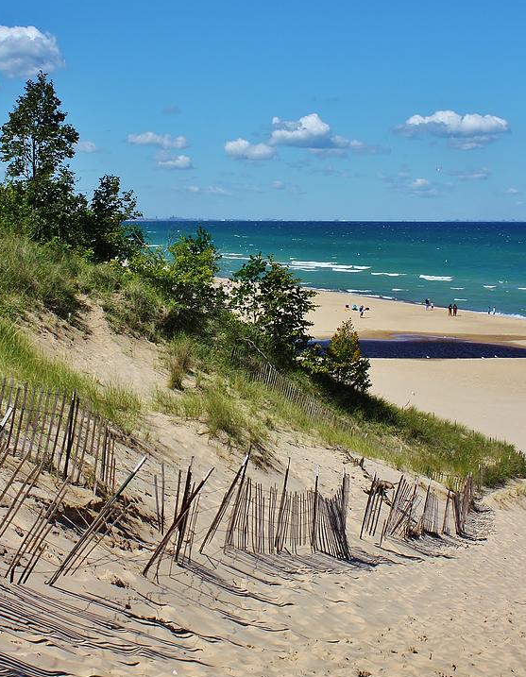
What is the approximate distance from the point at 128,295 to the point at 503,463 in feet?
32.6

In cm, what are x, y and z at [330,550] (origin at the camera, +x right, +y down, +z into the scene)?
(80, 250, 872)

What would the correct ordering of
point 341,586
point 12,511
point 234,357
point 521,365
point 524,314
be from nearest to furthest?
point 12,511, point 341,586, point 234,357, point 521,365, point 524,314

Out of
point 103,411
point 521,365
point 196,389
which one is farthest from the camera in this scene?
point 521,365

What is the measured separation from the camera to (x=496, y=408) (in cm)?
2857

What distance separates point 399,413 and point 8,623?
1554 centimetres

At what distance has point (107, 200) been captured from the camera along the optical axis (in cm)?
2145

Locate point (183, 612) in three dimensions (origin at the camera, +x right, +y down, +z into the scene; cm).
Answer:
(-63, 217, 588)

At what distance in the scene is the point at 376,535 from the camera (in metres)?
10.2

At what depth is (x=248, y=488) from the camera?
762cm

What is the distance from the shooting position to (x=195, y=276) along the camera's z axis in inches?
673

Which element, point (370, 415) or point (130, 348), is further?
point (370, 415)

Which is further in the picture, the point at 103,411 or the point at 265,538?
the point at 103,411

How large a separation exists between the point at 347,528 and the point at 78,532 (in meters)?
4.76

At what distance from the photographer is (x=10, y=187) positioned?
1954cm

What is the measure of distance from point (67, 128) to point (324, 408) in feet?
34.2

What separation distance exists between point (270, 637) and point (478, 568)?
17.7 ft

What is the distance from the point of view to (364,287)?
73.2 m

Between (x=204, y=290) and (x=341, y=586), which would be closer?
(x=341, y=586)

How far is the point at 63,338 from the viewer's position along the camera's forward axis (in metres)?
13.9

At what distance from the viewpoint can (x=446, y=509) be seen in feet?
38.0

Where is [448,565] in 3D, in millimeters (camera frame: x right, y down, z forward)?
(2550, 3120, 10216)

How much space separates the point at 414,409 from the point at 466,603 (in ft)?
39.4
